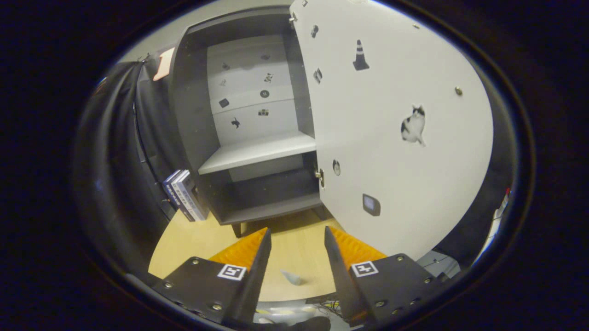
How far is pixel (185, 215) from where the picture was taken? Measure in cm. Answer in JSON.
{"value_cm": 53.6}

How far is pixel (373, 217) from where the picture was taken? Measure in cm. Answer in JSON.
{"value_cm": 23.3}

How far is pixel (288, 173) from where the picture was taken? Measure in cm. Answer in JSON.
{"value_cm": 67.5}

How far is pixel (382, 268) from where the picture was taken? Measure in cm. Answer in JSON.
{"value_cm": 6.1}

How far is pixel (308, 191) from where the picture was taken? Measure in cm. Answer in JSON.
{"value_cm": 53.4}

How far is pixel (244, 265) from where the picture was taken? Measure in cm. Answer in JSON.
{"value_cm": 7.8}

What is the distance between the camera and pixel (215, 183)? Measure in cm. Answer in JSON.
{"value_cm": 45.6}

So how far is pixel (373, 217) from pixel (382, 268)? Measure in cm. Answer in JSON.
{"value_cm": 19.2}

